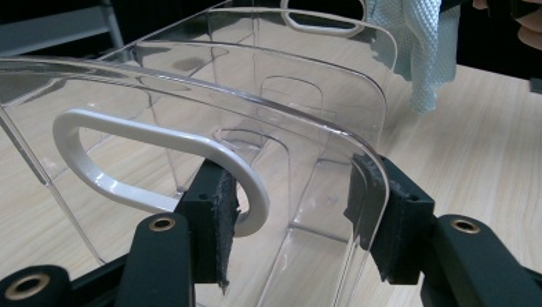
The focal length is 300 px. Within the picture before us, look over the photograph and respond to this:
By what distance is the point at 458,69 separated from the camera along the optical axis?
44.0 cm

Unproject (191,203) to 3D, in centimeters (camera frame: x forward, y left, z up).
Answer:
(7.2, 1.9, -1.2)

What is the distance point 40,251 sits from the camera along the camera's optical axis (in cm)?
20.7

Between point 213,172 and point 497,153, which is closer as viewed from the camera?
point 213,172

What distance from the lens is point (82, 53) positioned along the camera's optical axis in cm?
202.8

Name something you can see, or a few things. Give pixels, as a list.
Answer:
- white handle [162, 164]

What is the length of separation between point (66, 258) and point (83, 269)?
1.7 cm

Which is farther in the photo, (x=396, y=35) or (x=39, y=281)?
(x=396, y=35)

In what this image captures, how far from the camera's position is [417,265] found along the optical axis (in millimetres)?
73

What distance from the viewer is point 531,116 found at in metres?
0.34

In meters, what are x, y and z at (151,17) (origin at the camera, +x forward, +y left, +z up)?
(2.030, 0.822, 0.936)

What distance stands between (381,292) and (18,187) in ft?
0.98

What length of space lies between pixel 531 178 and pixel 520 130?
0.275 feet

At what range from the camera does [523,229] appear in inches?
8.83

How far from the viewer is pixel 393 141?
1.010 ft

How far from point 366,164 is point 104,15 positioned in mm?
2136

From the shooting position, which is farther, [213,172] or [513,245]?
[513,245]

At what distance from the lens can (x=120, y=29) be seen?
189.1cm
